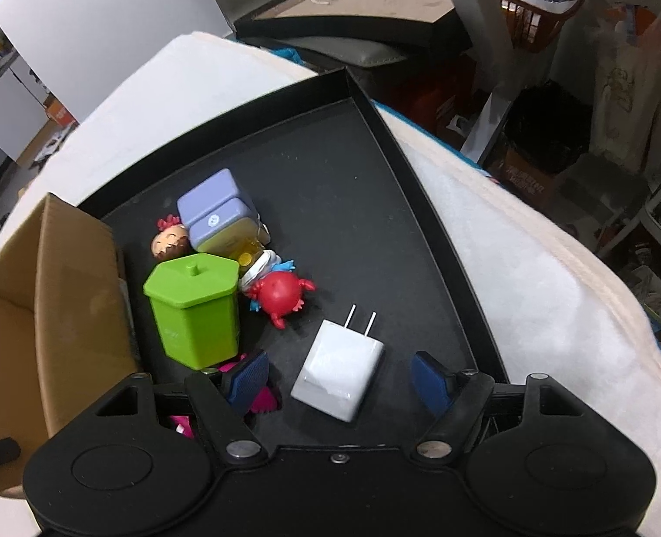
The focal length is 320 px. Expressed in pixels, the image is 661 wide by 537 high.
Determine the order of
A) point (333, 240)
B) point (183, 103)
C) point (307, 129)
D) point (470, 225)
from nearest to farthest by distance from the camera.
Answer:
point (470, 225), point (333, 240), point (307, 129), point (183, 103)

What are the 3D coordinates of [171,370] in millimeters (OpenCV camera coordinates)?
(-108, 68, 194)

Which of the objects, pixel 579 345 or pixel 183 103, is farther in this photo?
pixel 183 103

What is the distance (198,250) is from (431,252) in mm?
138

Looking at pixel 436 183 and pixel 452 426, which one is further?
pixel 436 183

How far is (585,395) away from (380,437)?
0.121m

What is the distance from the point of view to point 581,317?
145mm

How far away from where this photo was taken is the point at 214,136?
245mm

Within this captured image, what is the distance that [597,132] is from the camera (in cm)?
32.1

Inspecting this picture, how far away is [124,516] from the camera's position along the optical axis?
0.032 m

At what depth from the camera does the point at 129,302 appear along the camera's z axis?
8.69 inches

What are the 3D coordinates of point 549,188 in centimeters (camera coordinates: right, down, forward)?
(39.1, -14.7, 47.4)

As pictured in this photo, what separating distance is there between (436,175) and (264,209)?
12.0cm

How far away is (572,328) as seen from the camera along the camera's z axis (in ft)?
0.475

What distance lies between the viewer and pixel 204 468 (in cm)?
4.8

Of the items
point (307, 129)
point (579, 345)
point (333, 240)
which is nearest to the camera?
point (579, 345)

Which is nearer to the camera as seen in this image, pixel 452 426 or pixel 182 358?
pixel 452 426

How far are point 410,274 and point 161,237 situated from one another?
165mm

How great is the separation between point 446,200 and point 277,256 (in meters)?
0.110

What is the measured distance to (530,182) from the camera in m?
0.500

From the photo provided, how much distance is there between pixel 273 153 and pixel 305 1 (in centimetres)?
43.8

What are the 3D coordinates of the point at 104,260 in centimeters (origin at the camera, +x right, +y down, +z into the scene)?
(-16.1, -0.7, 19.1)

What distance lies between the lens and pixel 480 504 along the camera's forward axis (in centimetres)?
3.8
